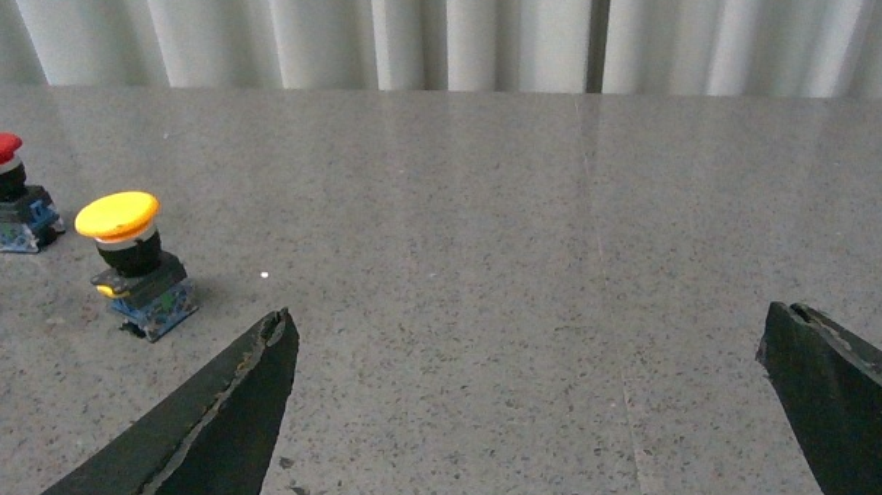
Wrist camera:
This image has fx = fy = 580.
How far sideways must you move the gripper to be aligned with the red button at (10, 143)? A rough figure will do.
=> left: 12 in
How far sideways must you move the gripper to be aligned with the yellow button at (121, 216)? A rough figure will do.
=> left: 7 in
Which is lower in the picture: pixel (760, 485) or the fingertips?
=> pixel (760, 485)
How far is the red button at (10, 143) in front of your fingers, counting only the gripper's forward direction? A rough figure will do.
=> approximately 10 in
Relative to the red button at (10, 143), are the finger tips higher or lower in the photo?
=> lower
